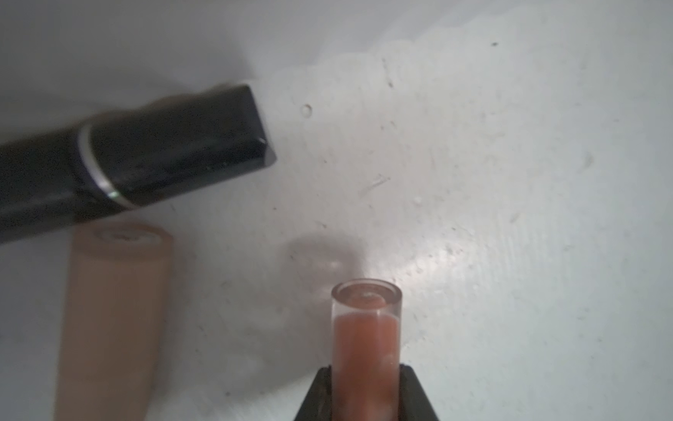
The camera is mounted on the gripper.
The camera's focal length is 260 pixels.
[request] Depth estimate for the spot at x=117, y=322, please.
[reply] Estimated at 7.1 centimetres.
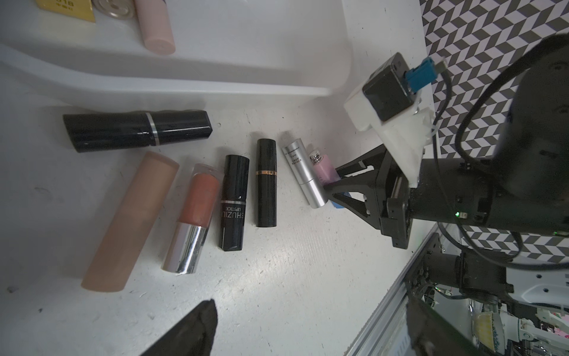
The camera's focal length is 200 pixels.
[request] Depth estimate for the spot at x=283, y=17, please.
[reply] Estimated at 23.4 centimetres.
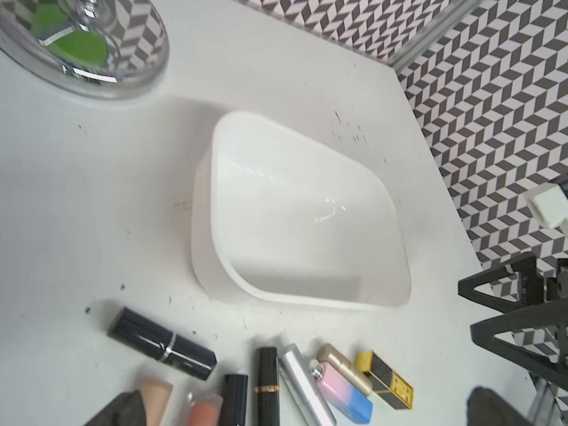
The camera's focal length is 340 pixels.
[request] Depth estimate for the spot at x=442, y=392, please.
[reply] Estimated at 45.6 centimetres.
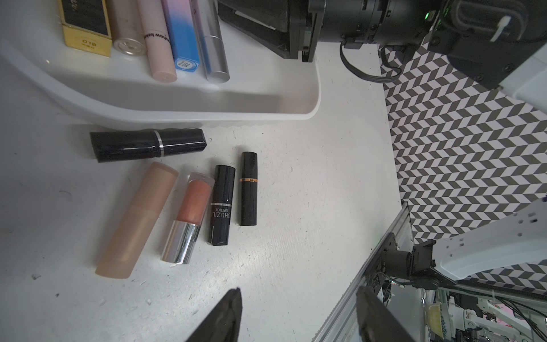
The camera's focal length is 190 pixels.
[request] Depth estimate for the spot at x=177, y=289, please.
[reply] Estimated at 17.8 centimetres.
